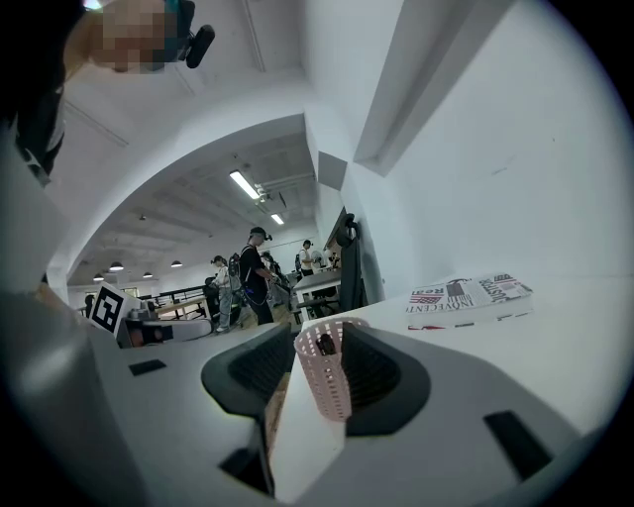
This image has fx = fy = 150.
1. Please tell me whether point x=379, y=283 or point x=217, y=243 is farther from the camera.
Point x=217, y=243
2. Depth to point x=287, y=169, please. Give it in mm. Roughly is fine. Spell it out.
Three thousand two hundred fourteen millimetres
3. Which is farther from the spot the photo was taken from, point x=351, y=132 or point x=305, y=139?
Point x=305, y=139
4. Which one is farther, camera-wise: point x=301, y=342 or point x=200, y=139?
Point x=200, y=139
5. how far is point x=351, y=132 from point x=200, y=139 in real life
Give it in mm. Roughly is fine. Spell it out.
One thousand three hundred seventy-four millimetres
